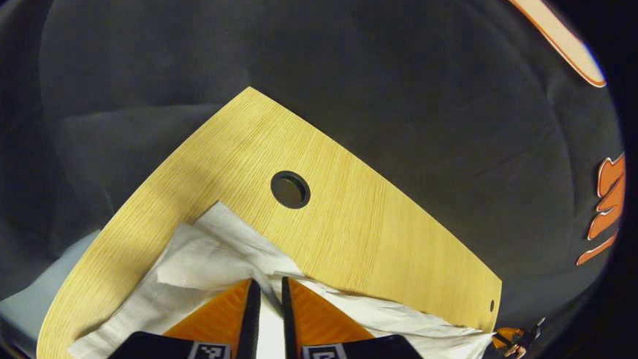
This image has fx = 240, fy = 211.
How much farther from the viewer is the spot at (409,188) than the spot at (338,111)? (Unit: inches)
3.7 in
Tell me how far into the scene the spot at (439,110) sits, measured from the camera. (Unit: inches)
11.3 in
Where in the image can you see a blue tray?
not in the image
Does the photo show a light wooden table?
yes
